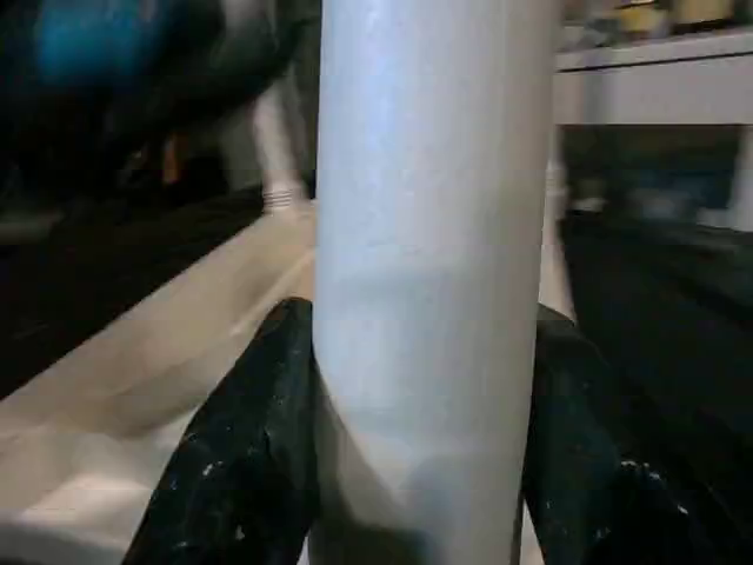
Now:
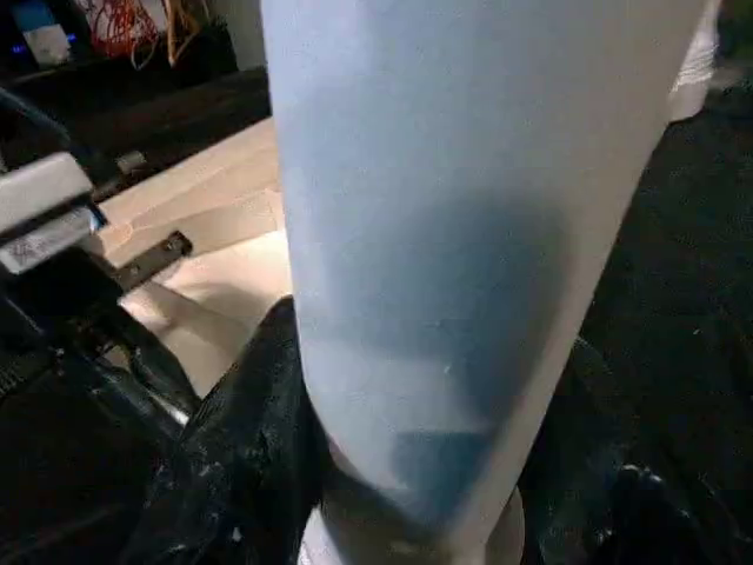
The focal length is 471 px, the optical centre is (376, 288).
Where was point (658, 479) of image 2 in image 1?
on the gripper
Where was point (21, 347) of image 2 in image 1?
out of view
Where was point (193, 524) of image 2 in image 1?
on the gripper
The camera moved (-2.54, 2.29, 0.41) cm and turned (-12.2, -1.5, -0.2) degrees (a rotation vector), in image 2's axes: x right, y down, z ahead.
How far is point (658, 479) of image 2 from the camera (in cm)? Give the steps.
Same point in image 1: it moves with the camera, so can't triangulate
Depth by eye ≈ 5.6 cm
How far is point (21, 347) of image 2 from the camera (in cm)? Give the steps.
Same point in image 1: out of view, so can't triangulate
Depth by eye ≈ 19.8 cm
